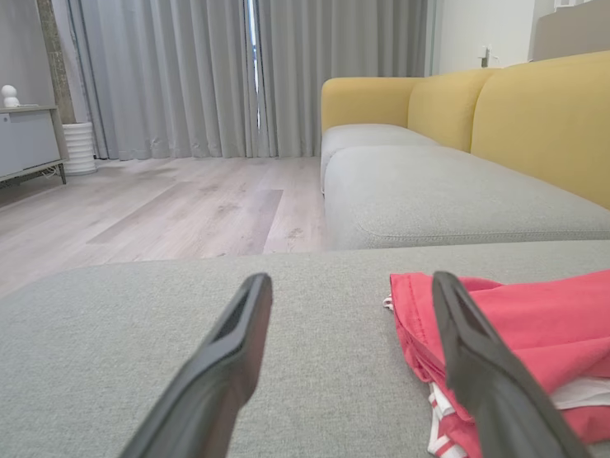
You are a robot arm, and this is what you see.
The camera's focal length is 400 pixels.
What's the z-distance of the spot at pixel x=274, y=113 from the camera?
roughly 3691 millimetres

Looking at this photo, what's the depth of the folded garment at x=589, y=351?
roughly 208 millimetres

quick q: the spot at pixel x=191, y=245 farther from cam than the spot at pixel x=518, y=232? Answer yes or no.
yes

